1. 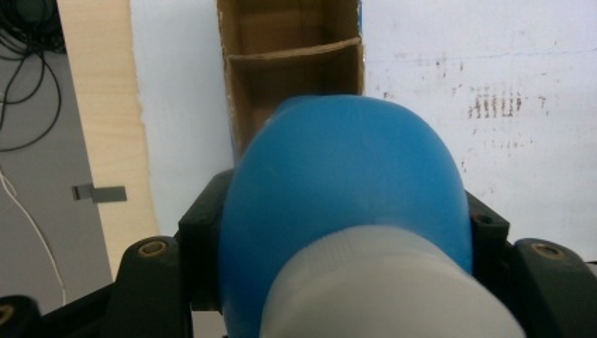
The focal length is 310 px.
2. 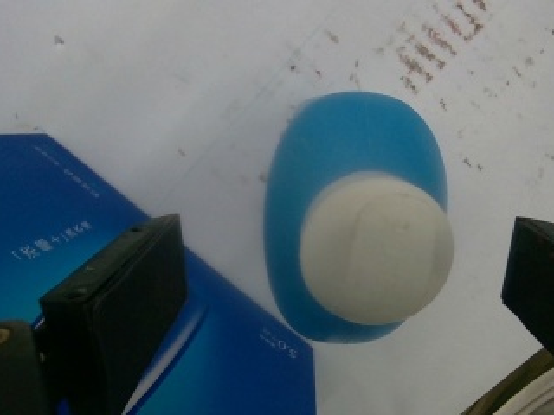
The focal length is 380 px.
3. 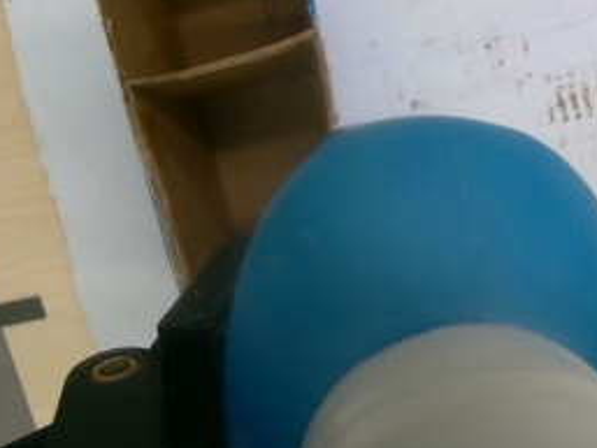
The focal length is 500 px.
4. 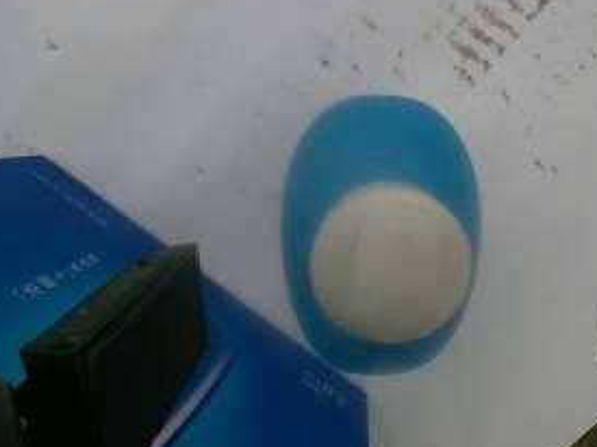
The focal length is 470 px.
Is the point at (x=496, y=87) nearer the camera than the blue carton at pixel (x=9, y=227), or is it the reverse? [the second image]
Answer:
the blue carton at pixel (x=9, y=227)
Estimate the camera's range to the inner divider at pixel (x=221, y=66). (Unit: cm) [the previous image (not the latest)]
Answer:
~25.5 centimeters
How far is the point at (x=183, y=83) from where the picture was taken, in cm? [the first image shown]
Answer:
~37.9 centimeters
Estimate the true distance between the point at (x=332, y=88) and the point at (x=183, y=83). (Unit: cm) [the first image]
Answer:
~18.9 centimeters
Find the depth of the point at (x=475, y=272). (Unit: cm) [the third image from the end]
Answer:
~27.5 centimeters
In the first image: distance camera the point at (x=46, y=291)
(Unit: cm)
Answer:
~112.8 centimeters
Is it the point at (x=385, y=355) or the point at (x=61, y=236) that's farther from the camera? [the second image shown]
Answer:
the point at (x=385, y=355)
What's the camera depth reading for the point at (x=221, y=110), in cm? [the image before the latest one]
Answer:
~41.8 centimeters
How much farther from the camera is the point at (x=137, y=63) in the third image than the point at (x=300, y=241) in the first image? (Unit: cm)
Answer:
22.1 centimeters
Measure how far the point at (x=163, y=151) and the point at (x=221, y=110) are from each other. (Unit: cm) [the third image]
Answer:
~13.8 centimeters
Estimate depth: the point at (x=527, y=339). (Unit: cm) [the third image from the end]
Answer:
~28.7 centimeters
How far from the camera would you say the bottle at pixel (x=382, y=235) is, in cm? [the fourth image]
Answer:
~8.5 centimeters
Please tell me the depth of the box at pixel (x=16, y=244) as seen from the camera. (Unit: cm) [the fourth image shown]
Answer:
~21.3 centimeters
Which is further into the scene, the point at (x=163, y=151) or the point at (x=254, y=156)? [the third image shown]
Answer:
the point at (x=254, y=156)
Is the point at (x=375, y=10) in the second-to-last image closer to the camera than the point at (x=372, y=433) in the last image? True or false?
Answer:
false
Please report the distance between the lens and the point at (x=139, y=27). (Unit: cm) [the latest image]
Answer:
~27.3 centimeters
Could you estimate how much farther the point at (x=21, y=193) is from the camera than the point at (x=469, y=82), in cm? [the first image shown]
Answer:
~66.2 centimeters
